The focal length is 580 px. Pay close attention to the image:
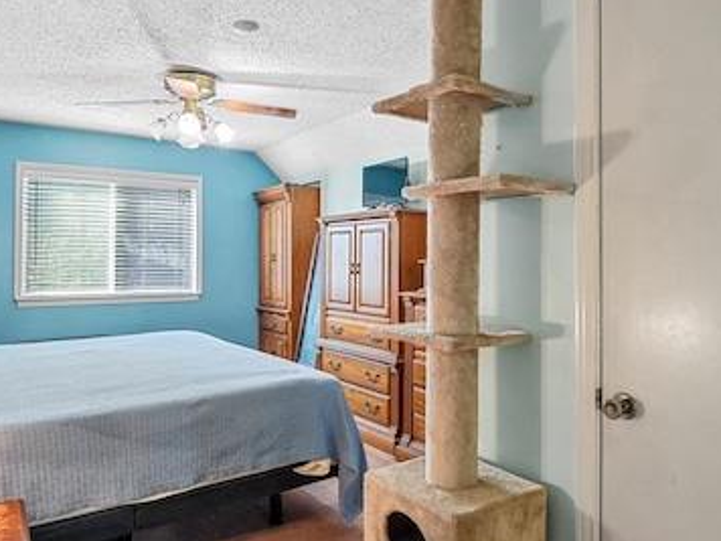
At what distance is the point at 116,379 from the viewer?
8.96ft

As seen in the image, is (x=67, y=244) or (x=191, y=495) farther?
(x=67, y=244)

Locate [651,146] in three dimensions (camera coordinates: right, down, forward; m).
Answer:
(0.70, -0.30, 1.41)

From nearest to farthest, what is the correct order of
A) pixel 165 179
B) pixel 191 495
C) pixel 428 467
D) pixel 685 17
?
pixel 685 17, pixel 428 467, pixel 191 495, pixel 165 179

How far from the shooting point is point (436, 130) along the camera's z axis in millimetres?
1600

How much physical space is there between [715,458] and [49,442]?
2063 mm

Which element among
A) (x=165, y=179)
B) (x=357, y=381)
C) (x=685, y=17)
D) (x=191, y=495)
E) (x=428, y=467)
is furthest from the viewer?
(x=165, y=179)

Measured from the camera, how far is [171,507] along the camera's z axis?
2.35 metres

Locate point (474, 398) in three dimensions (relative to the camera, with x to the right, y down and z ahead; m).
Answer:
(0.31, 0.34, 1.60)

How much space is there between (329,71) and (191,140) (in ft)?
2.89

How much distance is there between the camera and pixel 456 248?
5.17 ft

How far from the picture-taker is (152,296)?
511 centimetres

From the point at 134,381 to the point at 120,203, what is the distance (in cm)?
273

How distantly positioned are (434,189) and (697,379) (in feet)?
2.49

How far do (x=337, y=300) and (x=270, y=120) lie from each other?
58.0 inches

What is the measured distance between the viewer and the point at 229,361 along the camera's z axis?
10.4 ft

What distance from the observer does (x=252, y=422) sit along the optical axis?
2.58 meters

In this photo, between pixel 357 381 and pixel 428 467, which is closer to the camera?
pixel 428 467

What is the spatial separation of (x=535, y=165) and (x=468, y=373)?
24.9 inches

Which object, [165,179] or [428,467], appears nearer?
[428,467]

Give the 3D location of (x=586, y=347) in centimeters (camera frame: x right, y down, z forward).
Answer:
(59, 20, 155)

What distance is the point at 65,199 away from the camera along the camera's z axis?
472 cm

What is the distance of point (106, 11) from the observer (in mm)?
2432
